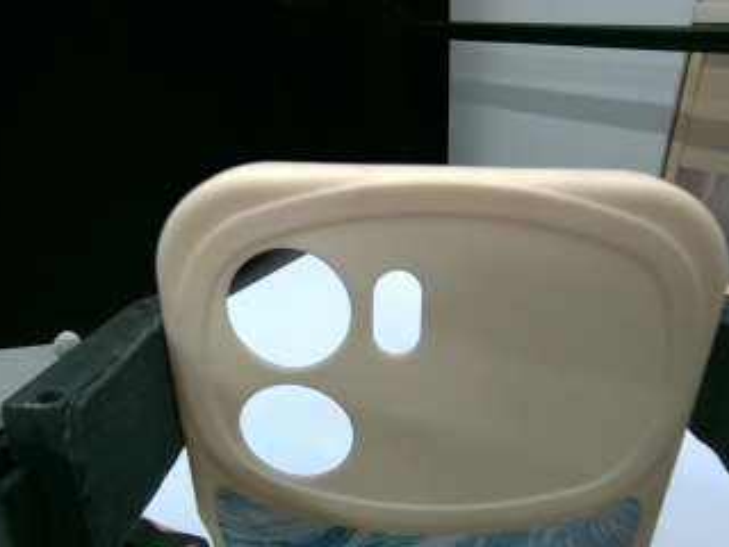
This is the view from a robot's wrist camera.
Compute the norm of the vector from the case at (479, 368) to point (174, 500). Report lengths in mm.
307 mm.

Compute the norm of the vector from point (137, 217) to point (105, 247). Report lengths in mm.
94 mm.

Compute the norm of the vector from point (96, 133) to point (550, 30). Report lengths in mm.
978 mm.

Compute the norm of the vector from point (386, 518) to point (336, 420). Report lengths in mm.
288 mm.

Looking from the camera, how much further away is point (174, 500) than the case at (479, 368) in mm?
247 mm.

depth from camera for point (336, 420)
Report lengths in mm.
349 mm.

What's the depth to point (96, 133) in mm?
996 mm.

